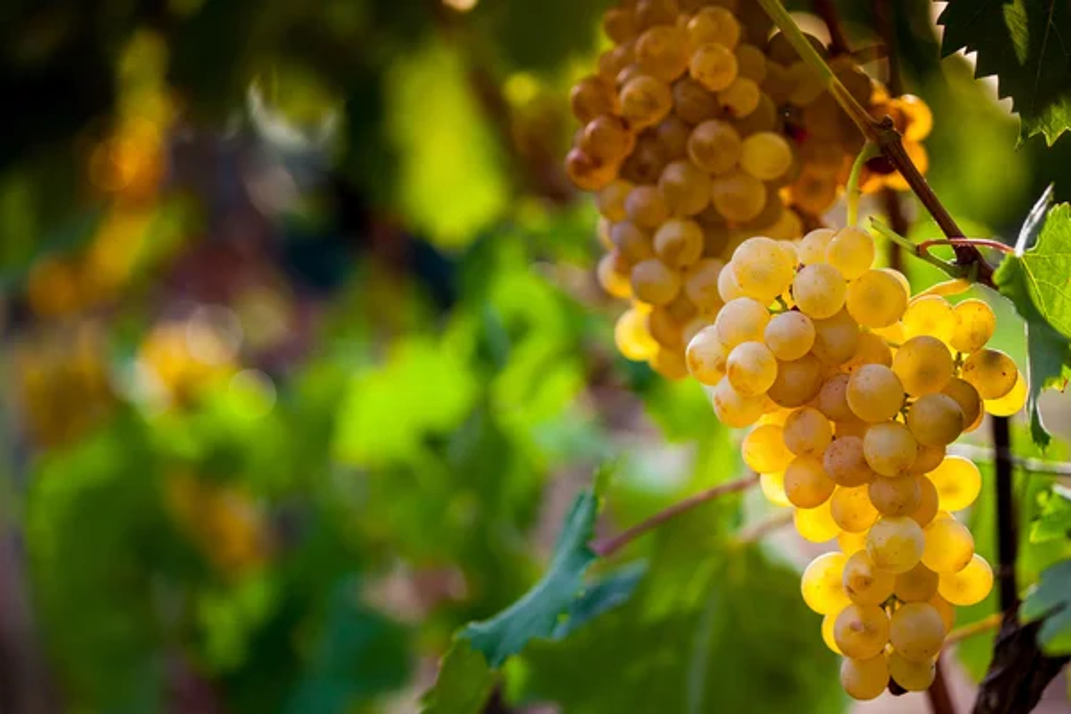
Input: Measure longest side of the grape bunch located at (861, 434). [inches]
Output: About 4.9 in.
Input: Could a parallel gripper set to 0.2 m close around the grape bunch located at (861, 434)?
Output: Yes.
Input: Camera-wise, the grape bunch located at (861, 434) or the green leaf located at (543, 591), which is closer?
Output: Closer: the grape bunch
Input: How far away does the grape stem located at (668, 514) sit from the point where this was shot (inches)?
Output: The camera is 24.9 in from the grape stem located at (668, 514).
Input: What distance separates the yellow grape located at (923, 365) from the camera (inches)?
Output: Estimated at 18.4 in.
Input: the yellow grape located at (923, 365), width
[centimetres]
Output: About 1.5 cm across.
